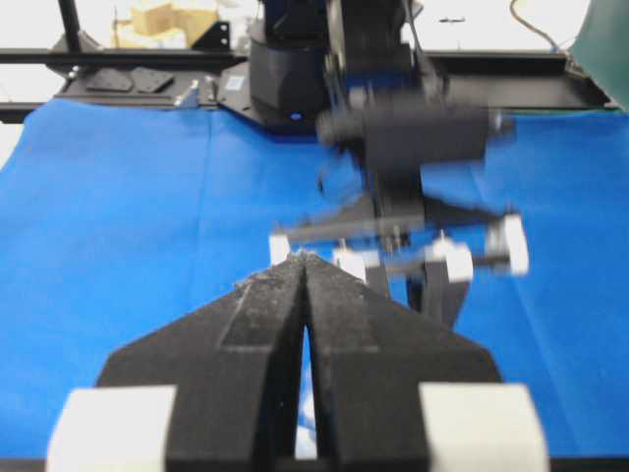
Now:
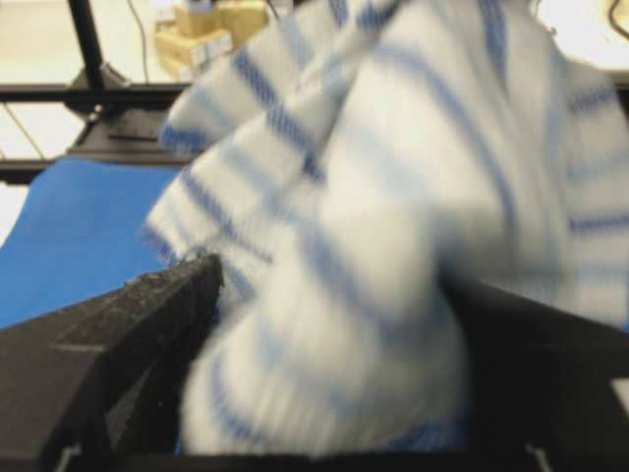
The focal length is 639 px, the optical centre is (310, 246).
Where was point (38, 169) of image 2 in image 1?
[29, 109]
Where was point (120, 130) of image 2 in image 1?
[96, 84]
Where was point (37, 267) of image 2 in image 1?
[38, 176]
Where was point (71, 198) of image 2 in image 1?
[61, 129]
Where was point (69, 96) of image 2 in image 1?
[51, 58]
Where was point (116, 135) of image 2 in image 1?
[93, 87]
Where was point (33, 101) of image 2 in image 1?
[16, 63]
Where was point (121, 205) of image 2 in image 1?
[104, 134]
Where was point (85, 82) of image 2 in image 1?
[64, 45]
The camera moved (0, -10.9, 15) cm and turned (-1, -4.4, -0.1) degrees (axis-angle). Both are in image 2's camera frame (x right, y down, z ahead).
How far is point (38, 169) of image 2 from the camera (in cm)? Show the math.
In image 1: (29, 109)
Lens distortion: small
Corrected for the turn = (29, 109) rotated by (1, 4.4, 0.1) degrees = (85, 101)
Disparity in y = 101 − 169 = -68 px
Pixels from centre = 101 − 246 = -145 px
Depth = (focal length × move down − pixels from centre × move ahead) ÷ disparity = (639 × (-10.9) − (-145) × 15) ÷ (-68) = (-6965.1 − (-2175)) ÷ (-68) = -4790.1 ÷ (-68) = 70.4 cm
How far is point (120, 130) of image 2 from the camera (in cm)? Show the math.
In image 1: (96, 84)
Lens distortion: small
Corrected for the turn = (96, 84) rotated by (1, 4.4, 0.1) degrees = (149, 76)
Disparity in y = 76 − 130 = -54 px
Pixels from centre = 76 − 246 = -170 px
Depth = (focal length × move down − pixels from centre × move ahead) ÷ disparity = (639 × (-10.9) − (-170) × 15) ÷ (-54) = (-6965.1 − (-2550)) ÷ (-54) = -4415.1 ÷ (-54) = 81.8 cm
